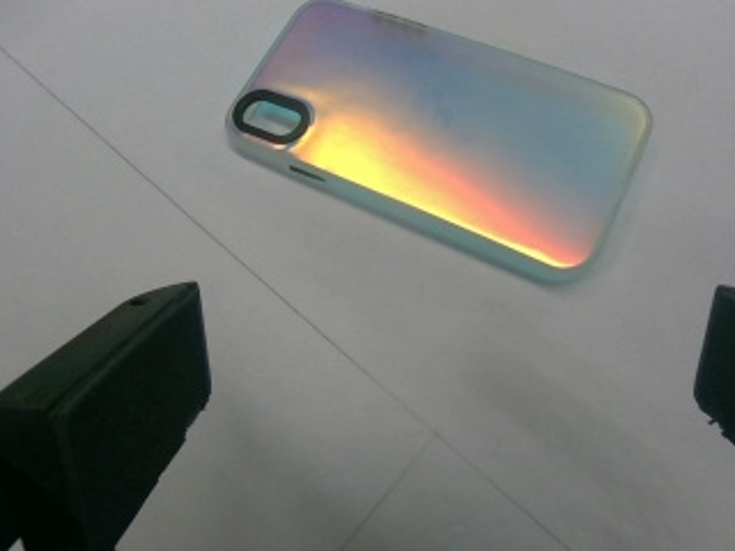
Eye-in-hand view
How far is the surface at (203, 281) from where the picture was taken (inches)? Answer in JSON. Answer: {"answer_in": 7.3}
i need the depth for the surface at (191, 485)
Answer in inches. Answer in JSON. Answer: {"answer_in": 6.3}
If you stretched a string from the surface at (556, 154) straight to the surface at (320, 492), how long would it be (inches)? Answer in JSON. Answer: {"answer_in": 5.4}
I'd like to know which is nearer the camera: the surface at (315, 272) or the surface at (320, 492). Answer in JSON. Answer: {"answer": "surface at (320, 492)"}
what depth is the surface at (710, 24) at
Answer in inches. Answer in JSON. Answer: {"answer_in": 7.2}
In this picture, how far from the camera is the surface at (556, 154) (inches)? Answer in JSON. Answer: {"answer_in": 6.8}
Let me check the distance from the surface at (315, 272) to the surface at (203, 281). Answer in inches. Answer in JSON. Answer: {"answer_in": 1.6}
